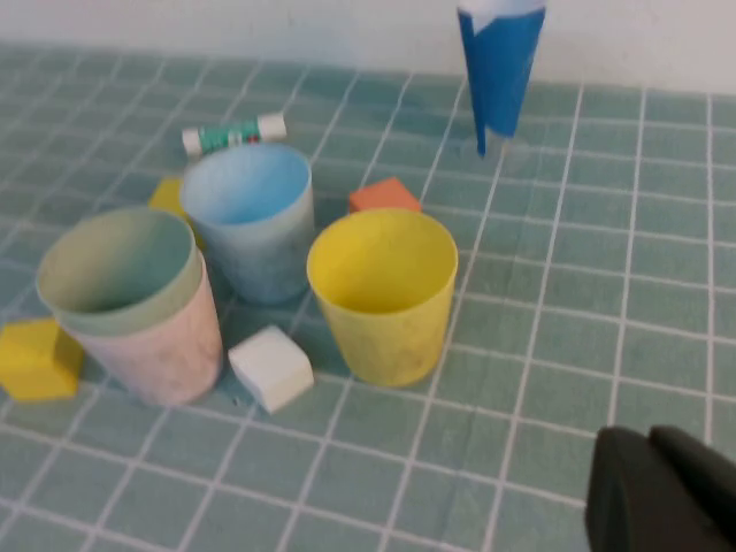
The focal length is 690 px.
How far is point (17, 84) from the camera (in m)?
0.708
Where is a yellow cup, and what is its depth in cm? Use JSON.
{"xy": [382, 267], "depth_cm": 42.1}
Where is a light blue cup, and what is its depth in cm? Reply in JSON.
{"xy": [246, 196], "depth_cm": 46.0}
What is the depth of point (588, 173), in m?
0.540
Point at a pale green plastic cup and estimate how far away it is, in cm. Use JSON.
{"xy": [121, 273], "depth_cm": 40.1}
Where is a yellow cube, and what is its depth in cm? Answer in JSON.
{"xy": [41, 359], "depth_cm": 39.6}
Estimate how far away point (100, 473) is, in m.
0.396
